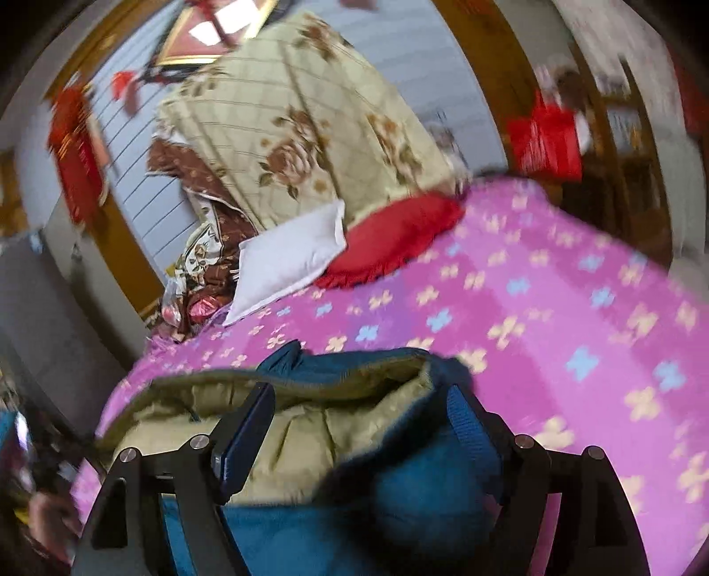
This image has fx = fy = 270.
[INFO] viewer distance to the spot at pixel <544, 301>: 31cm.
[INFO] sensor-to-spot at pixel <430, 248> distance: 58cm.
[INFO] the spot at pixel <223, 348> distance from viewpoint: 62cm.
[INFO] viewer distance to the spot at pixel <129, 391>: 65cm.
